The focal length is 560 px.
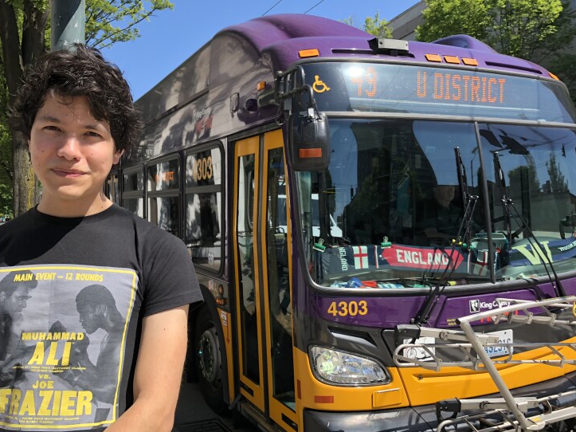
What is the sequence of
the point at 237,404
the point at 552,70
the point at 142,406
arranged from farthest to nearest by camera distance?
the point at 552,70
the point at 237,404
the point at 142,406

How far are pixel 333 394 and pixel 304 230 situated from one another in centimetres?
98

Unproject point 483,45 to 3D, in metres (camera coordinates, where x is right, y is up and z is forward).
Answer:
(1.69, 1.48, 4.90)

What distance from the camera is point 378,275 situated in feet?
11.3

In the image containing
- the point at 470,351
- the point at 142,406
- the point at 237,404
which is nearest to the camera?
the point at 142,406

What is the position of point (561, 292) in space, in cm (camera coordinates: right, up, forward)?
(182, -51, 380)

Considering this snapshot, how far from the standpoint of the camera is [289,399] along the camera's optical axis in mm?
3769

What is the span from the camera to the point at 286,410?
372 centimetres

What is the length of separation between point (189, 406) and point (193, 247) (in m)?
1.52

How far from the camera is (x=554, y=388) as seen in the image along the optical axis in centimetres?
376

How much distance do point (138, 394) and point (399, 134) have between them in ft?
8.41

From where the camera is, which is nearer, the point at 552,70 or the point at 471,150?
the point at 471,150

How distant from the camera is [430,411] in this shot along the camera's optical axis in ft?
11.0

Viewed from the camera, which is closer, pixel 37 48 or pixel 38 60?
pixel 38 60

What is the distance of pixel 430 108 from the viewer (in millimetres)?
3732

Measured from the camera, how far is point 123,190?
8.03 m

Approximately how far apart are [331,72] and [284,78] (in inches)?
12.3

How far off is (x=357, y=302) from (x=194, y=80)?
322cm

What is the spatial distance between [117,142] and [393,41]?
2.60 metres

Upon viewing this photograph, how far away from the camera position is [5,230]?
165 centimetres

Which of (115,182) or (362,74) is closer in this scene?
(362,74)

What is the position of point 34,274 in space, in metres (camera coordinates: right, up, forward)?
(-0.70, -0.16, 1.55)

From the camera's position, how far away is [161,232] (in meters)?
1.72
